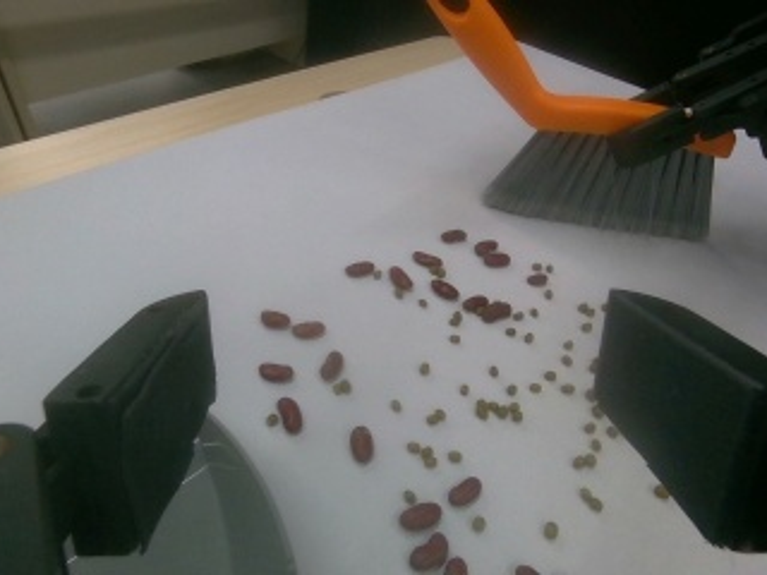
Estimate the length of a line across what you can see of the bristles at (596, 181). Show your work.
Real size ≈ 14.2 cm
Edges: (505, 168), (711, 199)
Size in pixels = √((711 − 505)² + (199 − 168)²) = 208 px
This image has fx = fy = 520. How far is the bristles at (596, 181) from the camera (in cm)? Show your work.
Distance from the camera = focal length × real size ÷ size in pixels = 520 × 14.2 ÷ 208 = 35.5 cm
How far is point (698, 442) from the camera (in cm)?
7.2
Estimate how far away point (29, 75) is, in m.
1.221
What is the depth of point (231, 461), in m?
0.183
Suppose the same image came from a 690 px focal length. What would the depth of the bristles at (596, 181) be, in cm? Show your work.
Distance from the camera = focal length × real size ÷ size in pixels = 690 × 14.2 ÷ 208 = 47.1 cm
